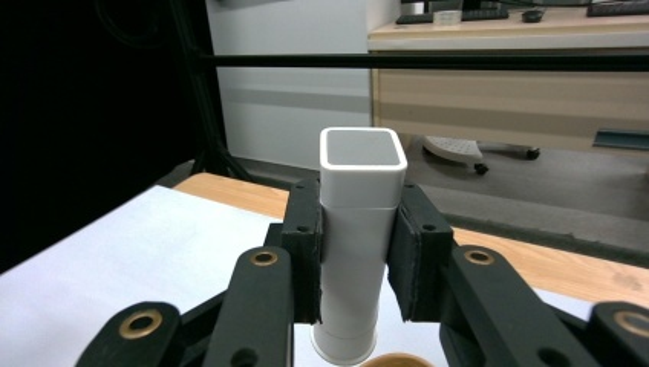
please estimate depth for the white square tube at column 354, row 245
0.092 m from the camera.
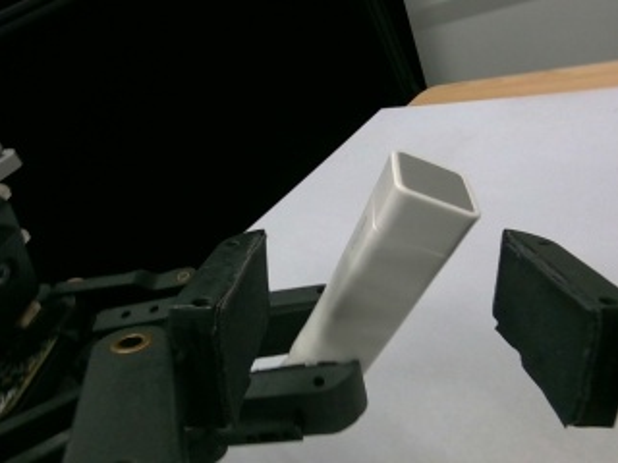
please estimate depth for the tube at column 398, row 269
0.090 m from the camera.
